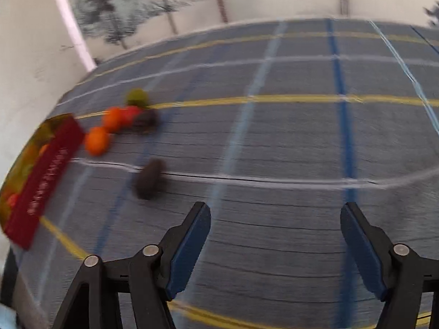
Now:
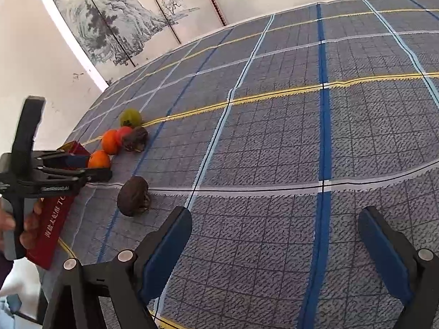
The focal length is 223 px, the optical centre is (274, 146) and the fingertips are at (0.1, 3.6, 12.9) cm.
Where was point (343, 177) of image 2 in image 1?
[365, 177]
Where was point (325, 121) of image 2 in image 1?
[346, 129]
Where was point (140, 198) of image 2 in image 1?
[155, 181]
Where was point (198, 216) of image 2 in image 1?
[228, 203]
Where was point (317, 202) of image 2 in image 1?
[345, 196]
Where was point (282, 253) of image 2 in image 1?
[318, 238]
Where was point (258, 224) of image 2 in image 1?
[293, 212]
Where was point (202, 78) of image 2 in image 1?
[215, 71]
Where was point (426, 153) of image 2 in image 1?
[428, 164]
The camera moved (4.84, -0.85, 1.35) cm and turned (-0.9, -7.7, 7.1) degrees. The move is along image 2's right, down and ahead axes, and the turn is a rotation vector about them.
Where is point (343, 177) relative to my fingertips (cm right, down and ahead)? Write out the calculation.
Same point in image 1: (365, 177)
Lens distortion: too large to triangulate
Estimated depth ≈ 13.6 cm
Right of the camera ≈ 4.4 cm
Down from the camera ≈ 2.0 cm
From the fingertips = (right, down, depth) - fingertips = (4.4, 2.0, 13.6) - (0.1, 3.6, 12.9) = (4.3, -1.6, 0.7) cm
Is that point where the fingertips would close? maybe
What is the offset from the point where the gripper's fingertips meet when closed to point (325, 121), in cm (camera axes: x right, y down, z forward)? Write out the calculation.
Same point in image 1: (346, 129)
Lens distortion: small
With the camera's turn undone = (346, 129) rotated by (0.9, 7.7, -7.1) degrees = (378, 113)
Disparity in x = 378 - 325 = 53 px
Pixels from centre = 378 - 274 = 104 px
Depth = (focal length · move right - pixels from centre · move ahead) / disparity = (223 · 4.84 - 104 · 1.35) / 53 = (1079.32 - 140.4) / 53 = 938.92 / 53 = 17.7 cm
Right of the camera = (x - centre x) · depth / focal length = (325 - 274) · 17.7 / 223 = 4.0 cm
Down from the camera = (y - centre y) · depth / focal length = (121 - 146) · 17.7 / 223 = -2.0 cm
From the fingertips = (right, down, depth) - fingertips = (4.0, -2.0, 17.7) - (0.1, 3.6, 12.9) = (3.9, -5.6, 4.8) cm
Is that point where the fingertips would close? no
